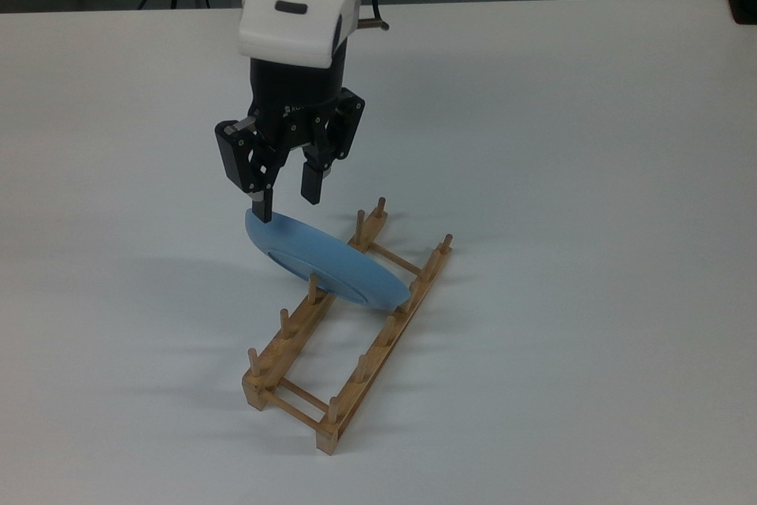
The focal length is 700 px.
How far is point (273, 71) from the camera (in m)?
0.528
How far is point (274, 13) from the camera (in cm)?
46.1
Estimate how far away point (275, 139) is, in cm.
57.7
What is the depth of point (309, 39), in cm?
45.6
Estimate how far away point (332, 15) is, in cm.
46.7
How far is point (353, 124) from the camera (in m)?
0.626
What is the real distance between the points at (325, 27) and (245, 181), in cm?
16.3
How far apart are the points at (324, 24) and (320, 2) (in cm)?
2.1
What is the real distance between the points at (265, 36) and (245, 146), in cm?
11.8
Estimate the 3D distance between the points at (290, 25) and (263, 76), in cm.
8.5
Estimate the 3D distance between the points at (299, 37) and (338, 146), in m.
0.184
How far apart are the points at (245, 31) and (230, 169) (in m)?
0.153
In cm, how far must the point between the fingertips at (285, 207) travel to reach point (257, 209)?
4.1
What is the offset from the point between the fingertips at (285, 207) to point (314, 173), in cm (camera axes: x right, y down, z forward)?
2.7, -3.0, -1.2
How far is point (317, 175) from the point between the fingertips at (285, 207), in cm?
4.4
